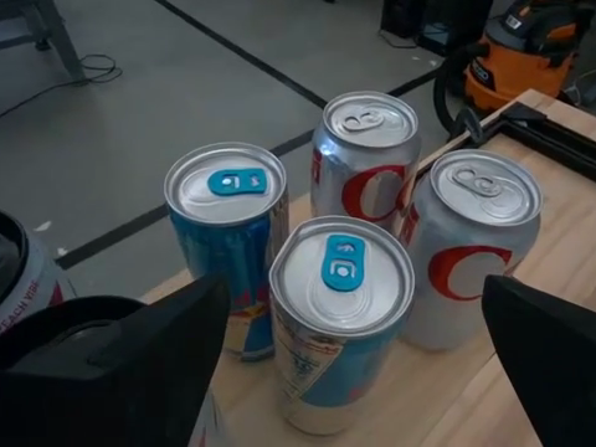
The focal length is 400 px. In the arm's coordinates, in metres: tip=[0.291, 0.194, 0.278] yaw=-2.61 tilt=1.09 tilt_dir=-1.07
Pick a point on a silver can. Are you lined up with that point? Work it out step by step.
Silver can: at (471, 219)
Spot straight below the gripper: (352, 348)
Gap right in the picture ≈ 0.054 m
Gap up in the picture ≈ 0.062 m
Picture right, in the arm's axes = (cos(yaw), sin(yaw)) = (cos(-2.61), sin(-2.61)) = (-0.862, -0.507)
Picture up, in the arm's axes = (-sin(yaw), cos(yaw)) = (0.507, -0.862)
Move = gap right × picture right + gap up × picture up = 0.054 × (-0.862, -0.507) + 0.062 × (0.507, -0.862) = (-0.015, -0.081) m
Target = tip + move = (0.291, 0.194) + (-0.015, -0.081) = (0.276, 0.113) m
Length of the move = √((-0.015)² + (-0.081)²) = 0.082 m
Lined up (within 0.02 m)? 0.082 ≥ 0.02, so no
